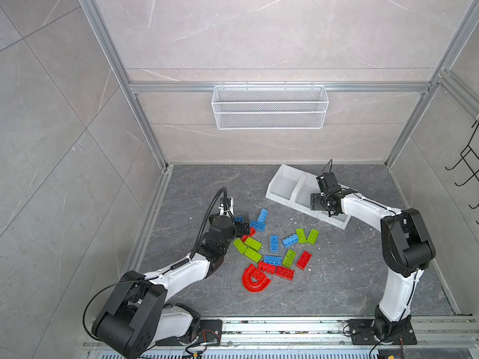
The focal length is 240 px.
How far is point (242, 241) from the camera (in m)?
0.941
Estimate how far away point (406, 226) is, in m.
0.571
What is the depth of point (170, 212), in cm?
104.4
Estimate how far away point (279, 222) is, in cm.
101.1
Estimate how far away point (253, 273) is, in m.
0.858
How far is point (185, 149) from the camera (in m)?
1.205
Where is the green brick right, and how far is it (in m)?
(287, 261), 0.882 m
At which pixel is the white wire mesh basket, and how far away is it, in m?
(306, 110), 0.899 m
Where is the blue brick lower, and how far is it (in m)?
(275, 260), 0.886 m
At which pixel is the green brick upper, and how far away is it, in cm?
(255, 244), 92.9 cm
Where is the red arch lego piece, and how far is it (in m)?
(263, 280), 0.848 m
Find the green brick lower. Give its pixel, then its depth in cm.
(252, 254), 90.5 cm
